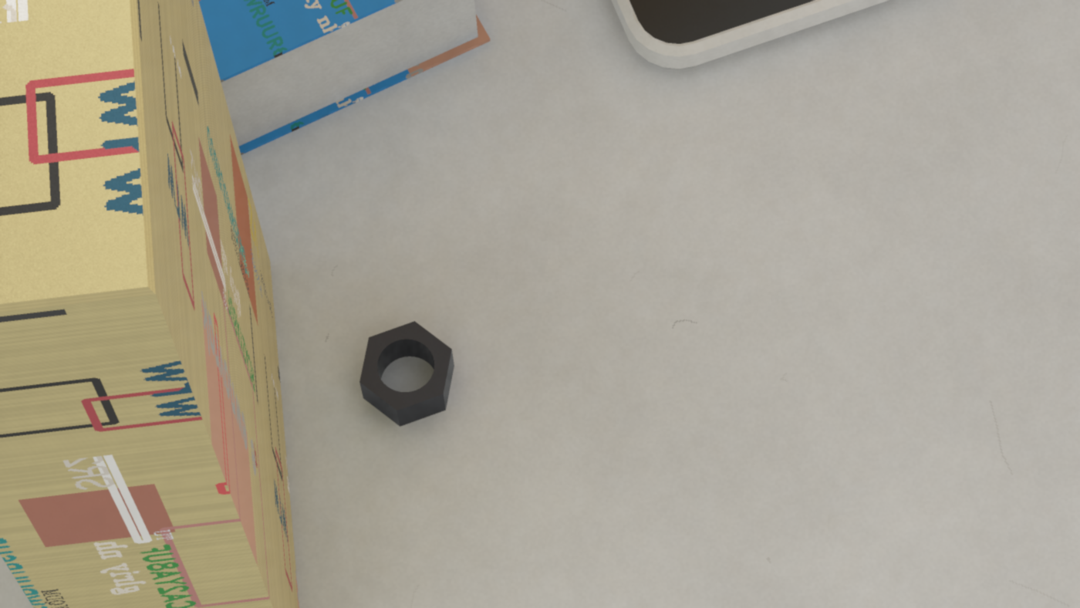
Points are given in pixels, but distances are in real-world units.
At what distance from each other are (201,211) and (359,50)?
0.441 feet

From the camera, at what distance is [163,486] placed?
403 millimetres

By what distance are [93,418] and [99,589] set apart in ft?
0.23

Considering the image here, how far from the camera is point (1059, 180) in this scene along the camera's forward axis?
0.55m

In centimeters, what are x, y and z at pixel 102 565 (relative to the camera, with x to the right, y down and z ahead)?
(-6.7, 4.0, 43.1)

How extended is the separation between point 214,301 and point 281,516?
0.09 m

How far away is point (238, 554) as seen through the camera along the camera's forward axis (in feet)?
1.42

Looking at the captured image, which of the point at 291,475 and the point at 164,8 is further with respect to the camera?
the point at 291,475

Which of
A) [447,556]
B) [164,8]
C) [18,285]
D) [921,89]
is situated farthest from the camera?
[921,89]

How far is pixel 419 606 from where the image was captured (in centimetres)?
51.6

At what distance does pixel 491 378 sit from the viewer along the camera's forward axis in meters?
0.53

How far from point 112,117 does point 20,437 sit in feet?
0.17

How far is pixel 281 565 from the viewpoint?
487mm

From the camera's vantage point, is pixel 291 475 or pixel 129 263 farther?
pixel 291 475

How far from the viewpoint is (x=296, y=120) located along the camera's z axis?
21.89 inches

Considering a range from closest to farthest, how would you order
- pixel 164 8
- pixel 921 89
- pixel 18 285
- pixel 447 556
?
1. pixel 18 285
2. pixel 164 8
3. pixel 447 556
4. pixel 921 89

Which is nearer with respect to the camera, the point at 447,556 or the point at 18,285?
the point at 18,285

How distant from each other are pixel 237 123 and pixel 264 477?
10.0cm

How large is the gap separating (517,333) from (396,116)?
5.3cm

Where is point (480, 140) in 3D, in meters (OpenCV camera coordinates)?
(-0.012, -0.033, 0.554)

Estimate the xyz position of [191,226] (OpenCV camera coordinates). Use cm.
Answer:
(-5.0, -1.1, 39.8)

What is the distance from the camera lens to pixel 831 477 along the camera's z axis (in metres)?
0.52

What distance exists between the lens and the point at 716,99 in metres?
0.56
